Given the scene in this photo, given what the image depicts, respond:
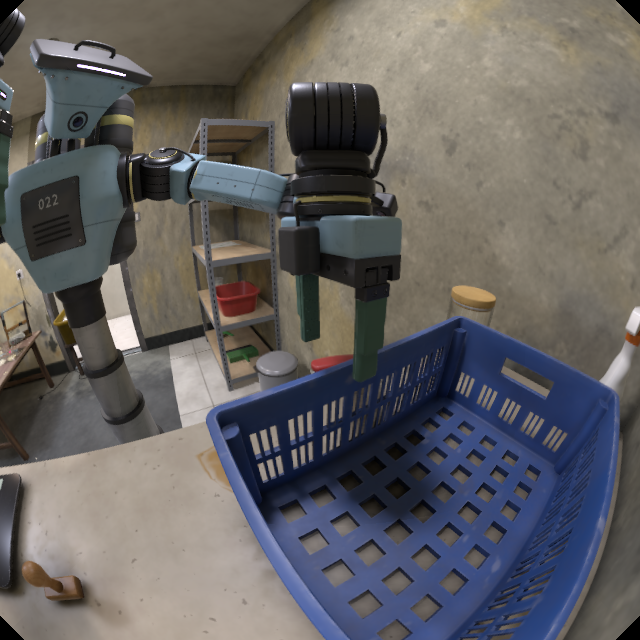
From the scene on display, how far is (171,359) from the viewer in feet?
7.005

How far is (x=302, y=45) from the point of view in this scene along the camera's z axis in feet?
2.773

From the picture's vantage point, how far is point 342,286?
1112mm

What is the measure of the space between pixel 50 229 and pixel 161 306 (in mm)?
2175

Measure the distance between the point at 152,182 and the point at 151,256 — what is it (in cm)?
200.4

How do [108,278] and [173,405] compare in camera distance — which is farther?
[108,278]

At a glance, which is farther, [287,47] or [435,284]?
[287,47]

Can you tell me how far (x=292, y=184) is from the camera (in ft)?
0.609

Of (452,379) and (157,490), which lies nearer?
(157,490)

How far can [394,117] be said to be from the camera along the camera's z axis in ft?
2.107

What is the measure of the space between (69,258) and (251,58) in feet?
7.020

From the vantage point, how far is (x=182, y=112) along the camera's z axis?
5.249 feet

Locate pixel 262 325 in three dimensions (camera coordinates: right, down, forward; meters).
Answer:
(-0.489, 0.047, 2.197)

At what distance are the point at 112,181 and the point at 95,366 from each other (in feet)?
1.353

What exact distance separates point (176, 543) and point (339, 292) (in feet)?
3.445

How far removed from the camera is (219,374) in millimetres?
1978

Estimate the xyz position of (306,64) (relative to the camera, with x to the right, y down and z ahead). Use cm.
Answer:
(-6.8, -129.1, 87.9)

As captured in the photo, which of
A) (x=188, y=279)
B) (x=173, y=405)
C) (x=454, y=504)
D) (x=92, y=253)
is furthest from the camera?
(x=188, y=279)

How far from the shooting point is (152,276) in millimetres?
2054

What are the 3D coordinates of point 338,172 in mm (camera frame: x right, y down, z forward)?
(13, -107, 169)

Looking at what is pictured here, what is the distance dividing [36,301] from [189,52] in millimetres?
2459

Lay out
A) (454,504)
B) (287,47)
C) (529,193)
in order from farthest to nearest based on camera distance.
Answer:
(287,47), (529,193), (454,504)

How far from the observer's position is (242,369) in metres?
1.888
